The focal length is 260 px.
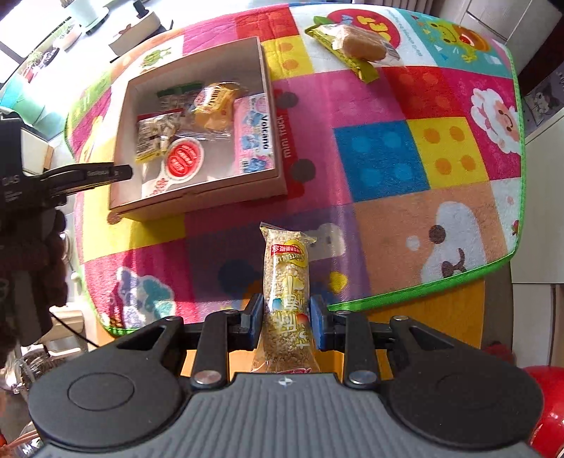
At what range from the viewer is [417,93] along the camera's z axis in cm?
26.7

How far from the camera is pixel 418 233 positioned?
246 mm

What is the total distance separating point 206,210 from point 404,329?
0.795 ft

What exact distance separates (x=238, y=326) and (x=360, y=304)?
17.6cm

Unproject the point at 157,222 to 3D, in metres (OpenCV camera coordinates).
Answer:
(-0.149, -0.017, 0.287)

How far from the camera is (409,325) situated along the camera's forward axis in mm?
82

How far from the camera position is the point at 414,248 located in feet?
0.798

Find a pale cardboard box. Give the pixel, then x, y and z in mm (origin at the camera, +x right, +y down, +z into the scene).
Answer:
(197, 197), at (-82, -39, 244)

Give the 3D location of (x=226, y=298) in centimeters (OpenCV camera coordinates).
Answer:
(-5.7, 6.4, 26.0)

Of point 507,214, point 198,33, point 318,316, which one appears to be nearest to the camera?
point 318,316

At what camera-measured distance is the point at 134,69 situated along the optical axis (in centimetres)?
35.0

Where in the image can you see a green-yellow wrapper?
(368, 72)

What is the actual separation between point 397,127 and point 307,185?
0.426 ft

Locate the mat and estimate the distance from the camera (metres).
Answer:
(387, 158), 0.261 metres

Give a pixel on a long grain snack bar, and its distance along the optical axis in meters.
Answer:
(287,282), 0.131 meters

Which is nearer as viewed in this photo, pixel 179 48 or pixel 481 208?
pixel 481 208

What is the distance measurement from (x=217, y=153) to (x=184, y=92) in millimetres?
123

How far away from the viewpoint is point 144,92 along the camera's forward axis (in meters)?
0.284

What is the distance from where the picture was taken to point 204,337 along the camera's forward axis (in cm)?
7.7

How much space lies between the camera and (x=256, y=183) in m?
0.232
